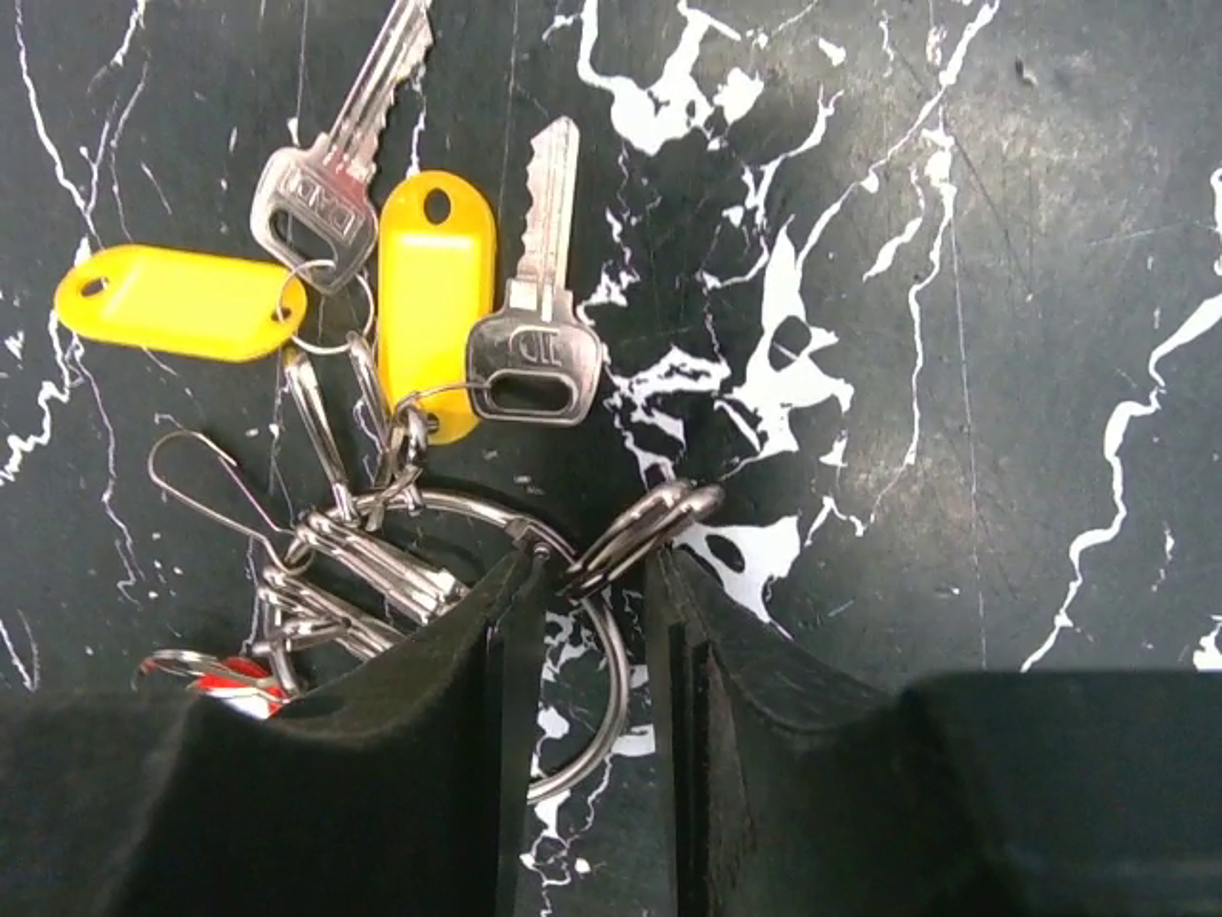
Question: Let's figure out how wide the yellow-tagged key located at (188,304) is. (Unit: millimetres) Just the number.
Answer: 19

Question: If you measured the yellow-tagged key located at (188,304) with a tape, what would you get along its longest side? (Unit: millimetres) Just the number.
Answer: 46

